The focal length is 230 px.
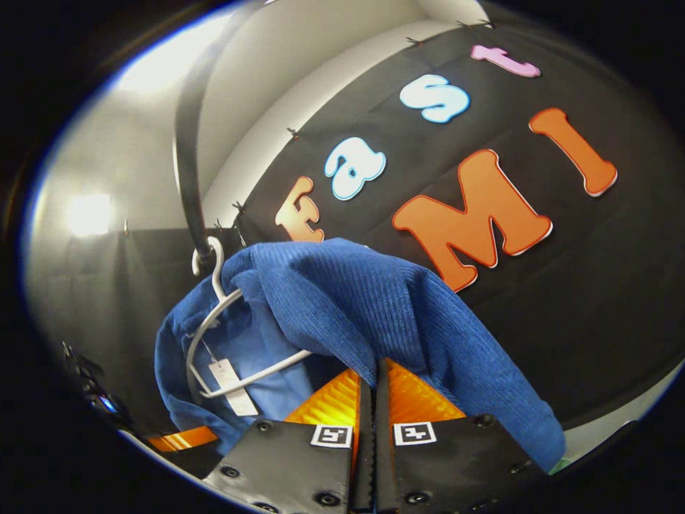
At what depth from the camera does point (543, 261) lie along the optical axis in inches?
16.88

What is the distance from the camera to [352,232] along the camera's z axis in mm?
741

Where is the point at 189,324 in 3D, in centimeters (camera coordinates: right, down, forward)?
(-17.4, 8.2, 20.3)

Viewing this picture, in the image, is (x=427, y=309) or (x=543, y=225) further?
(x=543, y=225)

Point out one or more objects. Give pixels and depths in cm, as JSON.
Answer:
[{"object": "jacket", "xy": [367, 306], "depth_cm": 14.2}, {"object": "rail", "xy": [188, 172], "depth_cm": 15.0}]

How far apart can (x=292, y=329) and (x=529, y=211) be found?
621 millimetres

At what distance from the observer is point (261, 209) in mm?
970

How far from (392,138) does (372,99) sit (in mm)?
268

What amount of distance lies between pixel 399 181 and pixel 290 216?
44.4cm

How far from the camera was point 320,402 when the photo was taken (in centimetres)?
9.0

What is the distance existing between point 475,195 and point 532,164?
0.696 feet

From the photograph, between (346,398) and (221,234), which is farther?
(221,234)

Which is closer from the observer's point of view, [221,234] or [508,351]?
[508,351]

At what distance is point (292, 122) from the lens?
1.057 meters

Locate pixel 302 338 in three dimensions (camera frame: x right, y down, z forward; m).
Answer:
(-0.028, 0.062, 0.145)

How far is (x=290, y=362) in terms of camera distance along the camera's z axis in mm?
164

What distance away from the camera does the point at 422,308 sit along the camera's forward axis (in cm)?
14.6

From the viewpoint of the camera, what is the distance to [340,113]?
0.811 metres
